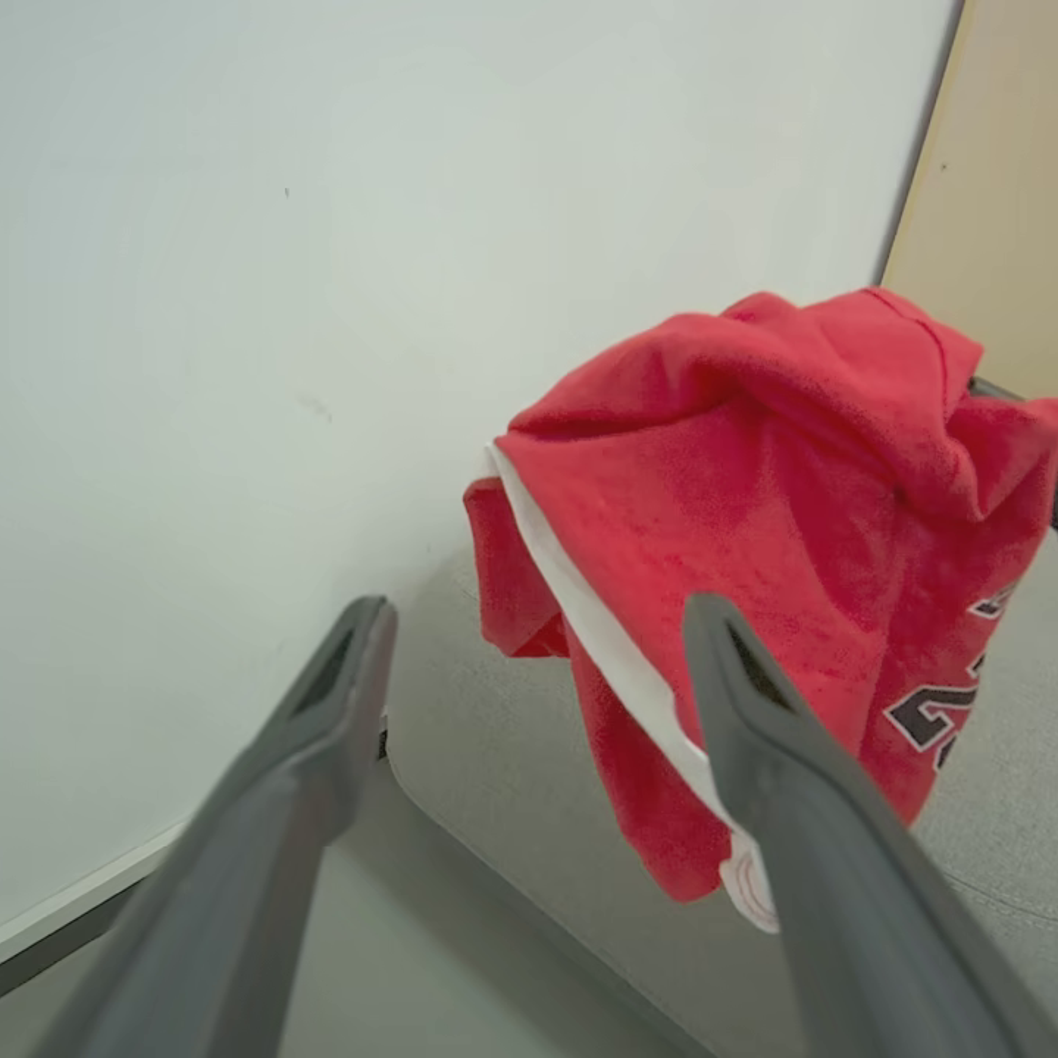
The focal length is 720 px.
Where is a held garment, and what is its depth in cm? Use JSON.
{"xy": [786, 484], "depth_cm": 18.1}
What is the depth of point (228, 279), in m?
0.507
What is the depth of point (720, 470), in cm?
18.1
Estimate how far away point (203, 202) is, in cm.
47.5
